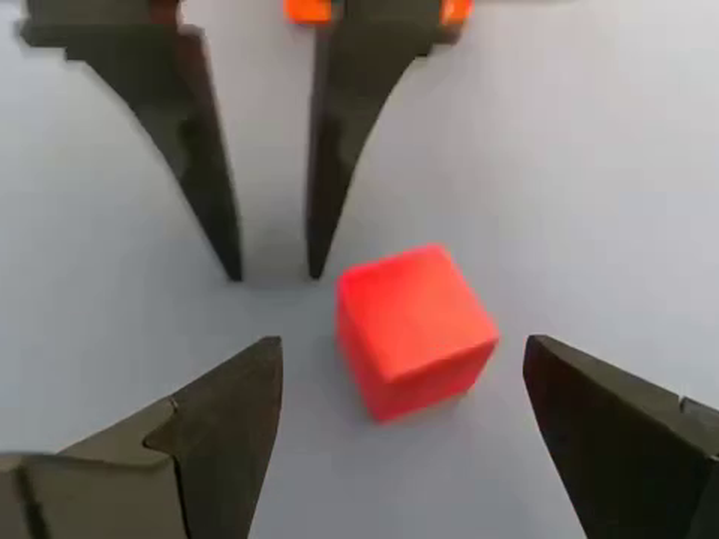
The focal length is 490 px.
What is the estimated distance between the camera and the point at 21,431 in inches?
5.01

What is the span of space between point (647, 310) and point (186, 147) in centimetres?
15.4

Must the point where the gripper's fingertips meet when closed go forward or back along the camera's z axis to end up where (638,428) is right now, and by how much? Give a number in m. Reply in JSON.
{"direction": "back", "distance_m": 0.040}

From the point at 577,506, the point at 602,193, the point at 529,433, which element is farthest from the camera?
the point at 602,193

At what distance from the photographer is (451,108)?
0.227m

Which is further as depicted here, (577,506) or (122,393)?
(122,393)

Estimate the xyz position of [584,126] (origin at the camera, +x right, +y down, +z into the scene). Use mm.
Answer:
(105, -66, 224)

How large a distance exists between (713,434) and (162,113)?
0.123m

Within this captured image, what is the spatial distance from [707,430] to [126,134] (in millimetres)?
216

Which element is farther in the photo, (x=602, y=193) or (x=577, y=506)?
(x=602, y=193)

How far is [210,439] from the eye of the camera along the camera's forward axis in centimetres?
6.6

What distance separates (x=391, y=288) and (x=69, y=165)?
0.147 m

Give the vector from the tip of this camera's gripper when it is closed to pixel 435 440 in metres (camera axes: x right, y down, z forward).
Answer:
(0.011, 0.028, 0.024)

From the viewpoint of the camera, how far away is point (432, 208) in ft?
0.612

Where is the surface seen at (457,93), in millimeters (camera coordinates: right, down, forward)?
(47, -85, 234)

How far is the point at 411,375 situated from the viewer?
0.111 meters

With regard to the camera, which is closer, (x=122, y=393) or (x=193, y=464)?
(x=193, y=464)

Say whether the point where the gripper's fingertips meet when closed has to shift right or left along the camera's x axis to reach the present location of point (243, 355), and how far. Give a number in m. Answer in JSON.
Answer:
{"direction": "left", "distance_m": 0.032}

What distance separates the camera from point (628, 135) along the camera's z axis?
0.222 metres

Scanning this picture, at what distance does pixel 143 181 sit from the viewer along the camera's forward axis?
0.187m

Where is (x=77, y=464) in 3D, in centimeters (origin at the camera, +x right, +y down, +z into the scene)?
(-2.4, 1.7, 4.0)

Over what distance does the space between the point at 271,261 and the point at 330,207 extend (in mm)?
41

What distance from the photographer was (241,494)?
7.9cm

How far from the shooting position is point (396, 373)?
0.110m

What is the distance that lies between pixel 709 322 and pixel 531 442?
8.1 centimetres

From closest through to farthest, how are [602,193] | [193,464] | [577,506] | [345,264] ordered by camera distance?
1. [193,464]
2. [577,506]
3. [345,264]
4. [602,193]

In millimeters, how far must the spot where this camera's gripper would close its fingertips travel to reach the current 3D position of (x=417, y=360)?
5
